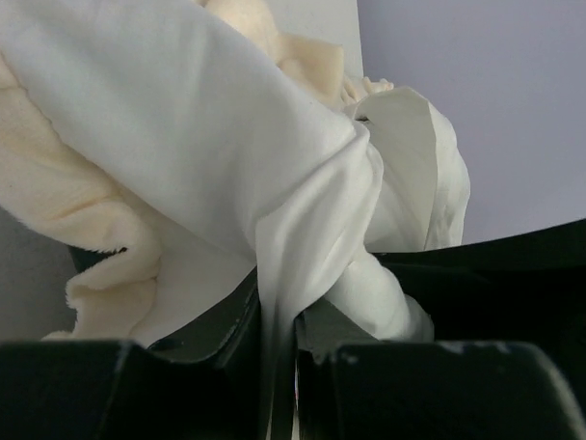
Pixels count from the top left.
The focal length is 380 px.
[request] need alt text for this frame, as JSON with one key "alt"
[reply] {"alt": "Black gripper jaws closed on bunched white fabric, with fuzzy cream fabric beside it"}
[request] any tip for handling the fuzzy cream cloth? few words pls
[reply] Pinch a fold, lift gently
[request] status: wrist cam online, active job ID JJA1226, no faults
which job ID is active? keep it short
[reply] JJA1226
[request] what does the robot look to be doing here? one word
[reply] Grasping
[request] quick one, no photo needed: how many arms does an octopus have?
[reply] An octopus has eight arms.
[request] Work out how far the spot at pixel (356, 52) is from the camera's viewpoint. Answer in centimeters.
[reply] 65.9 centimetres.
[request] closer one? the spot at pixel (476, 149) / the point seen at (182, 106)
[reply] The point seen at (182, 106).
